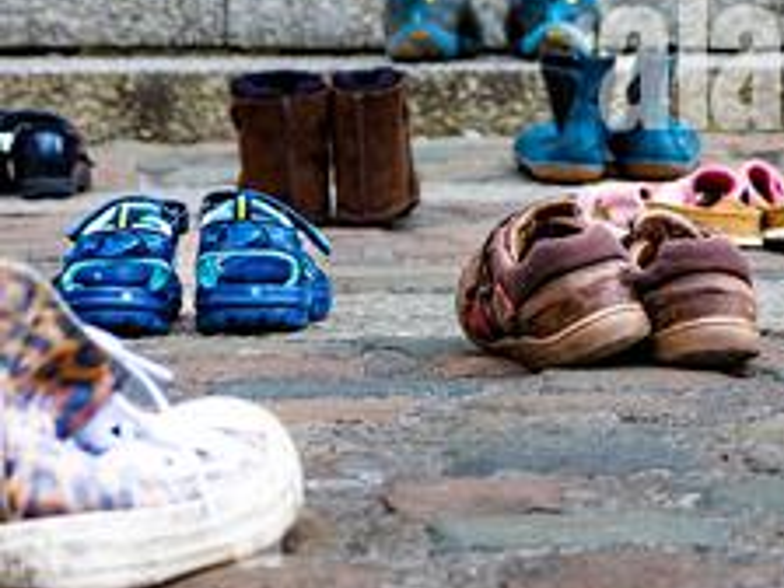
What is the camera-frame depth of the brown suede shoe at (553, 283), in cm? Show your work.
Edge pixels: (457, 317), (649, 318)
Actual span parallel to the image plane: about 23.9 cm
Span in the image = sqrt((649 - 457)^2 + (318 - 317)^2) = 192 px
Focal length: about 5290 px
Depth = focal length * actual span / span in the image = 5290 * 23.9 / 192 = 658.5 cm
